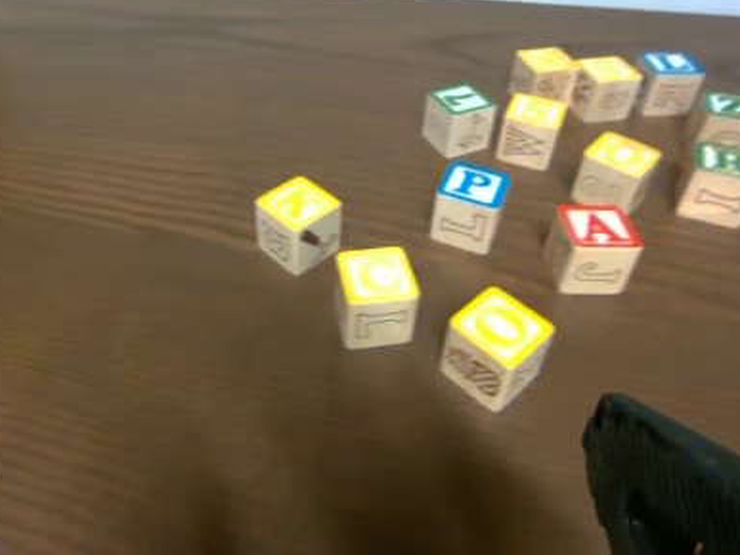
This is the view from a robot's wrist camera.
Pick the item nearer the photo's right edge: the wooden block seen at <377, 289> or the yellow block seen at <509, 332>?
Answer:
the yellow block
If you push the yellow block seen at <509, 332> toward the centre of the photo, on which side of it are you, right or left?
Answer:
right
